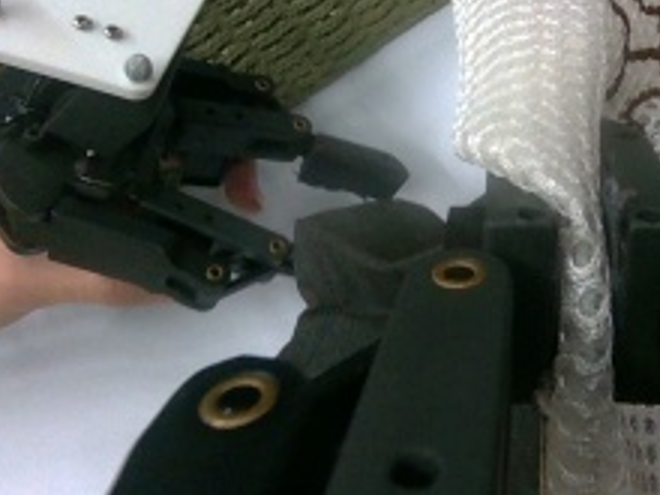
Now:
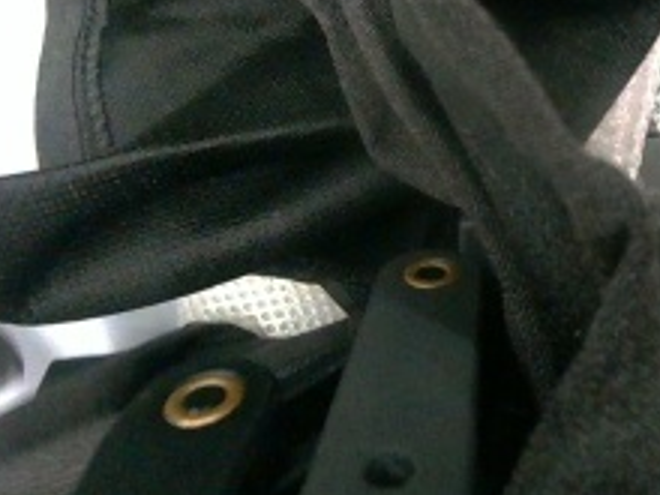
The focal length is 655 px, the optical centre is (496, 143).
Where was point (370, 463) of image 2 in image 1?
on the gripper
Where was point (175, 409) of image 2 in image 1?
on the gripper
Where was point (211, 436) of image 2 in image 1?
on the gripper
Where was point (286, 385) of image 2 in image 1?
on the gripper
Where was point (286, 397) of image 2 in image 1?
on the gripper
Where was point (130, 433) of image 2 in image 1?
on the gripper
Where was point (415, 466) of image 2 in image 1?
on the gripper
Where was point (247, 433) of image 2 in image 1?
on the gripper
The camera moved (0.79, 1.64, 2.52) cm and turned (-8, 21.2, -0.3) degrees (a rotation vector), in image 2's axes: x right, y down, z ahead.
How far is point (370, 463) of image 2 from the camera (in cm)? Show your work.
Match in image 1: it moves with the camera, so can't triangulate
Depth by eye ≈ 5.1 cm
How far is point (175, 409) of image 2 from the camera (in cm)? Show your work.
Match in image 1: it moves with the camera, so can't triangulate
Depth by eye ≈ 5.8 cm
